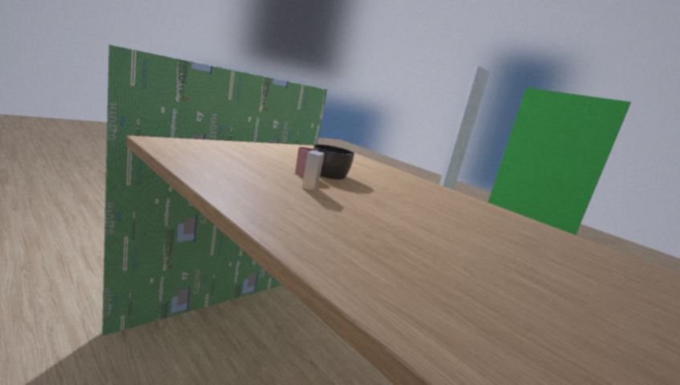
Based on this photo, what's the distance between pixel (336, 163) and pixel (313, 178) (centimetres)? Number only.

14.2

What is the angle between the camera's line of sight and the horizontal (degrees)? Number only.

16

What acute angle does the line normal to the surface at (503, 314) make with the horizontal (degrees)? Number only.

90

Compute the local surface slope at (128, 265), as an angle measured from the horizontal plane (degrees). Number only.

90

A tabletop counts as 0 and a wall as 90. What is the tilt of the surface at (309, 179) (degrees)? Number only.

90

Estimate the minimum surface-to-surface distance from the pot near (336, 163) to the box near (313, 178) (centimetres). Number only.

9.9

